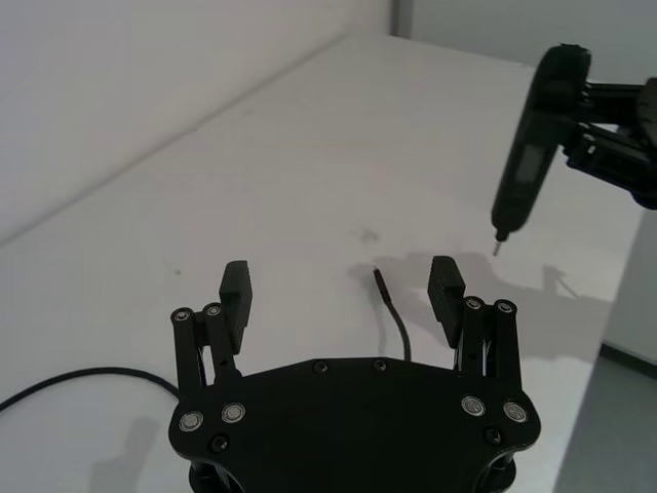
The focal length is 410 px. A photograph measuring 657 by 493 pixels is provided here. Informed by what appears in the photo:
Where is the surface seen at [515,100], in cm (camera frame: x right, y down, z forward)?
(25.0, -20.2, 53.7)

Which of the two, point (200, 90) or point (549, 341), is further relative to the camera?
point (200, 90)

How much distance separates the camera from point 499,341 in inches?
5.32

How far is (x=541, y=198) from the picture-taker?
40.8 centimetres

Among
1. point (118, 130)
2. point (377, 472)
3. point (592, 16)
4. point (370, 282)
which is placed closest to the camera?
point (377, 472)

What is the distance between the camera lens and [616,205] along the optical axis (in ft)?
1.303

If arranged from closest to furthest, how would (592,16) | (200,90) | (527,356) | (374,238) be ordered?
(527,356)
(374,238)
(200,90)
(592,16)

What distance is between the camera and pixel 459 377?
109mm

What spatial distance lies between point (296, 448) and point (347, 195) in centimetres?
34.6

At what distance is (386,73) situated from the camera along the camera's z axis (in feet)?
1.975

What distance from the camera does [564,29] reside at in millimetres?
638

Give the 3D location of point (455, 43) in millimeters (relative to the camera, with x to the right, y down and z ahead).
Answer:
(234, -384, 743)

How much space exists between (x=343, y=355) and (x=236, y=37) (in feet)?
1.432

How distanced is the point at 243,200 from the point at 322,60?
0.340 metres

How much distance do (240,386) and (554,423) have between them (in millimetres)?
246

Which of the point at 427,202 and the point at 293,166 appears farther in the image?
the point at 293,166

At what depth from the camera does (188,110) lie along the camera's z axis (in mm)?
511

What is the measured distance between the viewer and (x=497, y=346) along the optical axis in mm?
134

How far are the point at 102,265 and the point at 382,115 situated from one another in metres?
0.369

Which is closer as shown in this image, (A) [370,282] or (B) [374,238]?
(A) [370,282]

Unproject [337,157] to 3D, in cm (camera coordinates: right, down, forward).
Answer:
(0.9, -10.8, 46.7)

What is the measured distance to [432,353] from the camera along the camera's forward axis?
30.1cm
